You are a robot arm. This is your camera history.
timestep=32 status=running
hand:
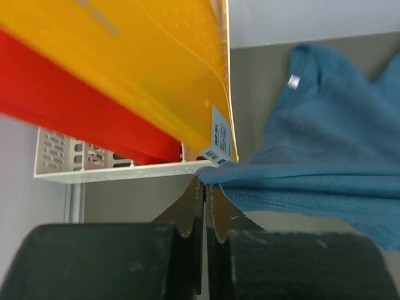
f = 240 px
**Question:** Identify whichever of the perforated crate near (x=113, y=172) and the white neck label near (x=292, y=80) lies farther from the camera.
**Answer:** white neck label

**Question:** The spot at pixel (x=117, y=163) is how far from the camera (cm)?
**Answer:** 45.1

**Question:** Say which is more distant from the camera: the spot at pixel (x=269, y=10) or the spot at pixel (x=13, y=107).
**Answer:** spot at pixel (x=269, y=10)

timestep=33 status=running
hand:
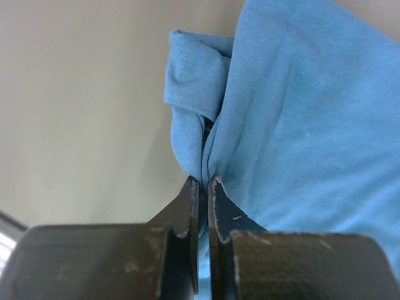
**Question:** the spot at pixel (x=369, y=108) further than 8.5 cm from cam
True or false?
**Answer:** True.

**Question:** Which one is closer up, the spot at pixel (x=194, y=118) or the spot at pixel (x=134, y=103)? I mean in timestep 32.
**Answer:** spot at pixel (x=134, y=103)

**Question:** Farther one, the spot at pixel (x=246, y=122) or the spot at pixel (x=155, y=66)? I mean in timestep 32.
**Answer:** spot at pixel (x=246, y=122)

